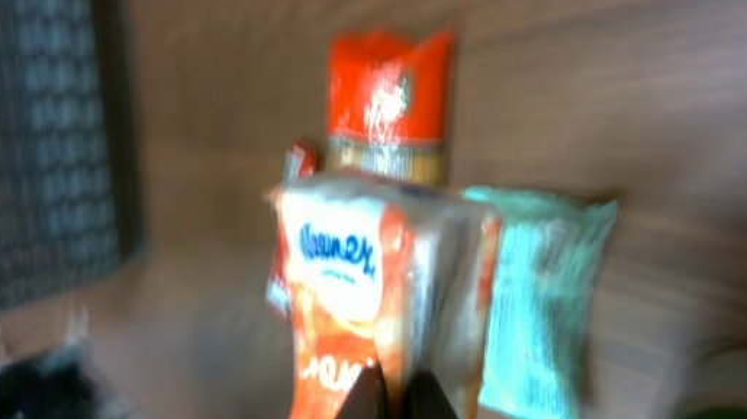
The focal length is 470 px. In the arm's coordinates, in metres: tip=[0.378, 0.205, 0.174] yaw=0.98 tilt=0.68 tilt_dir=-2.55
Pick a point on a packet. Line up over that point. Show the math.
Packet: at (557, 228)
Going straight down, the gripper lands at: (617, 238)
Error right in the image ≈ -0.024 m
Error up in the image ≈ 0.005 m
Image right, in the arm's axes = (cos(yaw), sin(yaw)) = (cos(0.98), sin(0.98)) = (0.557, 0.830)
Image up, in the arm's axes = (-sin(yaw), cos(yaw)) = (-0.830, 0.557)
Move = error right · image right + error up · image up = -0.024 · (0.557, 0.830) + 0.005 · (-0.830, 0.557) = (-0.018, -0.017) m
New position = tip + move = (0.378, 0.205) + (-0.018, -0.017) = (0.360, 0.188) m
Length of the move = √((-0.018)² + (-0.017)²) = 0.025 m
Already lined up (within 0.02 m)? 0.025 ≥ 0.02, so no
